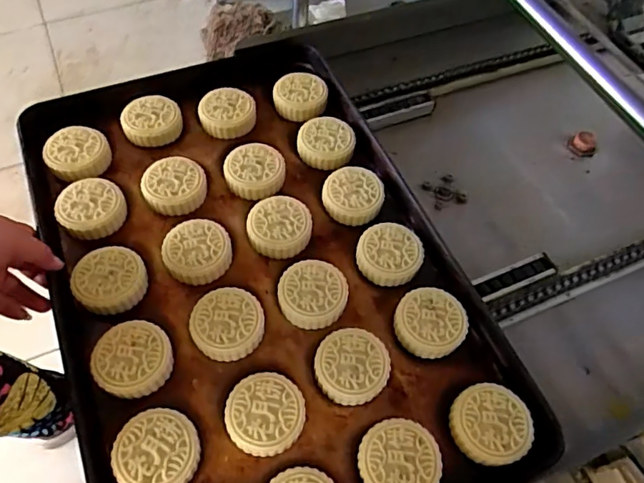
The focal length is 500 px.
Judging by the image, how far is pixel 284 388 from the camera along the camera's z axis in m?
0.456

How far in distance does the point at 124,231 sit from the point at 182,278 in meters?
0.107

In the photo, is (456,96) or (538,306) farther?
(456,96)

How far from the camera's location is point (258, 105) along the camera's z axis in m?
0.651

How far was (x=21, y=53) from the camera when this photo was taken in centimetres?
162.3

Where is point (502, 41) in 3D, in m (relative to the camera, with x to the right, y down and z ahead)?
(0.307, -0.339, 0.845)

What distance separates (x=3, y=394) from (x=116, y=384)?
47.2 cm

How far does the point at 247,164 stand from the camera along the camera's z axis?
58.6 centimetres

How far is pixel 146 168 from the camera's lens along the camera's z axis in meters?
0.603

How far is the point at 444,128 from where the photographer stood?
71.8 cm

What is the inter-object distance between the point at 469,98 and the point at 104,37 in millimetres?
1435

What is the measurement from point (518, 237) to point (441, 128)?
0.633 ft

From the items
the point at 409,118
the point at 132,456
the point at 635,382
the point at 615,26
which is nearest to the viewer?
the point at 132,456

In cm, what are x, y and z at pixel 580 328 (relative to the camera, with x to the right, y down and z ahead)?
(29.7, 10.0, 57.2)

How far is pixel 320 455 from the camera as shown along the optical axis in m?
0.455

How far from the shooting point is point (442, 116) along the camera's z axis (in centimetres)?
72.2

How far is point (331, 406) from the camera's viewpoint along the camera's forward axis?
479mm

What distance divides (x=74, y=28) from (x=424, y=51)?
1.449 m

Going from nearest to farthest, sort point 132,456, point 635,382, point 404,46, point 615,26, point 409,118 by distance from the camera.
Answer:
point 132,456
point 615,26
point 635,382
point 409,118
point 404,46

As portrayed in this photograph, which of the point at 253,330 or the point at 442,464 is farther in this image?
the point at 253,330

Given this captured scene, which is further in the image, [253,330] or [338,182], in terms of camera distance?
[338,182]

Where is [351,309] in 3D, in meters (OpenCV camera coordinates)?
(0.031, 0.073, 0.530)

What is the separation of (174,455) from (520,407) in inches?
12.39
